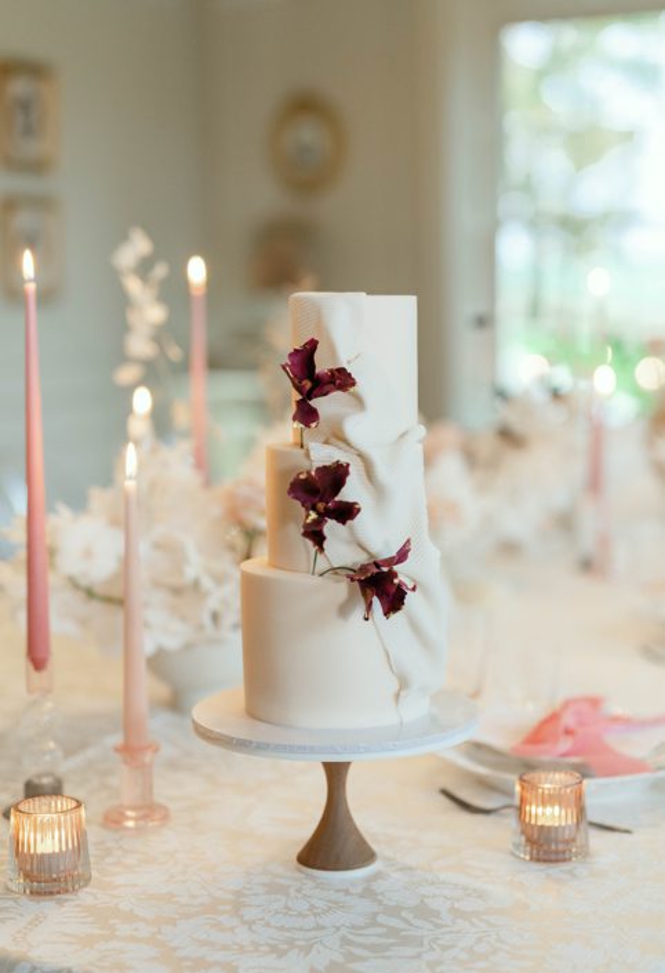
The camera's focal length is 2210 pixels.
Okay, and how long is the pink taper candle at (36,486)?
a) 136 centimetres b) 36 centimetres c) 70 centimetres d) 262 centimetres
b)
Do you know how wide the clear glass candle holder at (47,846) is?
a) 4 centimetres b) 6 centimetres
b)
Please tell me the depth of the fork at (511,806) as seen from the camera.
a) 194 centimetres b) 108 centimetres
a)
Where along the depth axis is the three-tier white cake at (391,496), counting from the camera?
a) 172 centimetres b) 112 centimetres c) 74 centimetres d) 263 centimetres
a)
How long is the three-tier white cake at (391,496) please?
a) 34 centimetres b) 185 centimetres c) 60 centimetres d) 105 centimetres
a)
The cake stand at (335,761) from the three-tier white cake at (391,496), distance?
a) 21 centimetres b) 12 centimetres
a)
